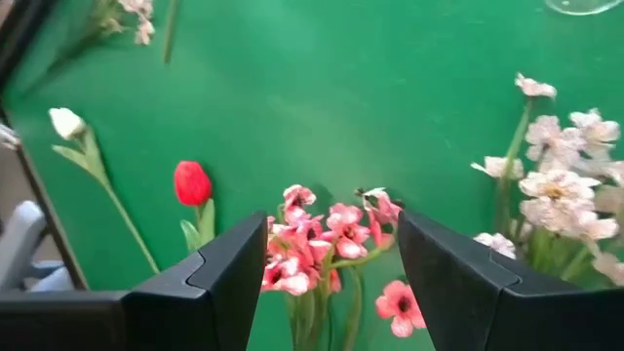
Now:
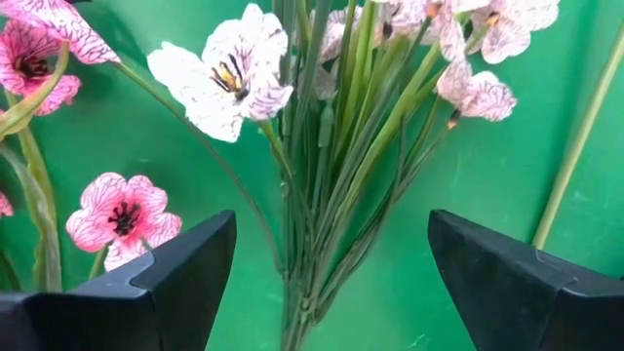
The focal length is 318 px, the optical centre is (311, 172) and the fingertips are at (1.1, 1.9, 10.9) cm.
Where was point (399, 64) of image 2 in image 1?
[566, 251]
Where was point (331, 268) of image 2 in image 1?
out of view
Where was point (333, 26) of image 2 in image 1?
[524, 227]
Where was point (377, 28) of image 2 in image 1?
[552, 234]
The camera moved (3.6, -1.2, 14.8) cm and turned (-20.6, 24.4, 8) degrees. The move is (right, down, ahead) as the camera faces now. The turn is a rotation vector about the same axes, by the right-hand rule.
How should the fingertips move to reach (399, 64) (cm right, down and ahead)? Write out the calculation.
In image 1: (566, 251)
Lens distortion: small
Corrected for the turn = (566, 251) rotated by (20.6, -24.4, -8) degrees = (390, 109)
Shift in y = 109 - 64 = 45 px
Pixels from centre = 109 - 172 = -63 px
Depth = (focal length * move down - pixels from centre * move ahead) / shift = (318 * (-1.2) - (-63) * 14.8) / 45 = (-381.6 - (-932.4)) / 45 = 550.8 / 45 = 12.2 cm
Right of the camera = (x - centre x) * depth / focal length = (399 - 311) * 12.2 / 318 = 3.4 cm
Down from the camera = (y - centre y) * depth / focal length = (64 - 172) * 12.2 / 318 = -4.1 cm
From the fingertips = (right, down, depth) - fingertips = (3.4, -4.1, 12.2) - (1.1, 1.9, 10.9) = (2.3, -6.0, 1.3) cm
Between the fingers? no
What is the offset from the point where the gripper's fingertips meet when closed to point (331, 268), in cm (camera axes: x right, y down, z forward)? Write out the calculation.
In image 1: out of view, so can't triangulate
Estimated depth: about 14.9 cm
Right of the camera = (x - centre x) * depth / focal length = (331 - 311) * 14.9 / 318 = 0.9 cm
Down from the camera = (y - centre y) * depth / focal length = (268 - 172) * 14.9 / 318 = 4.5 cm
From the fingertips = (right, down, depth) - fingertips = (0.9, 4.5, 14.9) - (1.1, 1.9, 10.9) = (-0.2, 2.6, 4.0) cm
Between the fingers? no
